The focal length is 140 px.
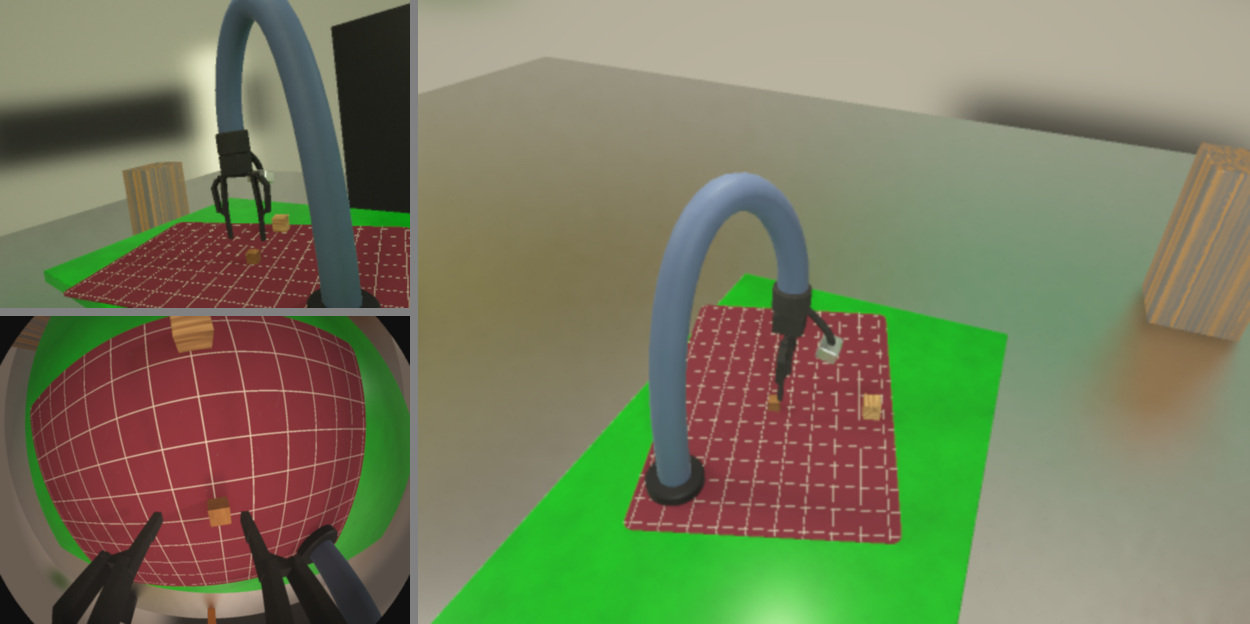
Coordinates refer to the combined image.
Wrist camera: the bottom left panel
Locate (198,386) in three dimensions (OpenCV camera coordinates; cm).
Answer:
(-0.6, -7.4, 11.2)

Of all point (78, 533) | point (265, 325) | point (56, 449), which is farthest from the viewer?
point (78, 533)

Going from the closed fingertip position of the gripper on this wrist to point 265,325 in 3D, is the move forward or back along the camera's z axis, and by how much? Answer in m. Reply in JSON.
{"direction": "back", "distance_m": 0.026}

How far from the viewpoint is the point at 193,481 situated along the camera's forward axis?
142 millimetres

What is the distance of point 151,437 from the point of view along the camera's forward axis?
12.6 centimetres

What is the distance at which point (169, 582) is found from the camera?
0.696ft

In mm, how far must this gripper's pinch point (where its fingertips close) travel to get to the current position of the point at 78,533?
256

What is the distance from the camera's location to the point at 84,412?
113mm

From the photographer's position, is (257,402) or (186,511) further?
(186,511)

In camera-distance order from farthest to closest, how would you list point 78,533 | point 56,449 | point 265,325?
point 78,533 → point 56,449 → point 265,325

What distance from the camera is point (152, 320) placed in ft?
0.276

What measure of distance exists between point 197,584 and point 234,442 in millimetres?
264

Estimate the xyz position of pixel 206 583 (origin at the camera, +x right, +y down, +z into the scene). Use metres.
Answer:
(0.003, 0.215, 0.212)

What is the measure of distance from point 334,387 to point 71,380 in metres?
0.329

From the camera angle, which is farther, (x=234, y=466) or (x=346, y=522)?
(x=346, y=522)

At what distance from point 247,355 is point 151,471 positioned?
148mm

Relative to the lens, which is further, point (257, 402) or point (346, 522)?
point (346, 522)

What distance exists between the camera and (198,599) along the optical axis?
5.851 ft

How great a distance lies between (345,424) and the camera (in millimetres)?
118

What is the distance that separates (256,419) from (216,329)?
10.2 cm

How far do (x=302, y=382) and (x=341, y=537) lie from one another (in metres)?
0.344

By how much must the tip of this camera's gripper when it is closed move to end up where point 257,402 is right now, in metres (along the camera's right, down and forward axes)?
(0.053, -0.101, 0.005)

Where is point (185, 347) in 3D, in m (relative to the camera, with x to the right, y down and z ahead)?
(-0.017, -0.105, 0.090)

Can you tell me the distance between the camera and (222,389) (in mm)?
113

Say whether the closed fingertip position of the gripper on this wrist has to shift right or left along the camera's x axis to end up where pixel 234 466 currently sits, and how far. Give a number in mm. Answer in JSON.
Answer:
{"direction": "right", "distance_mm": 32}

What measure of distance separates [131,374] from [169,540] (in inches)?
7.85

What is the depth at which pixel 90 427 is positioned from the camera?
0.120 m
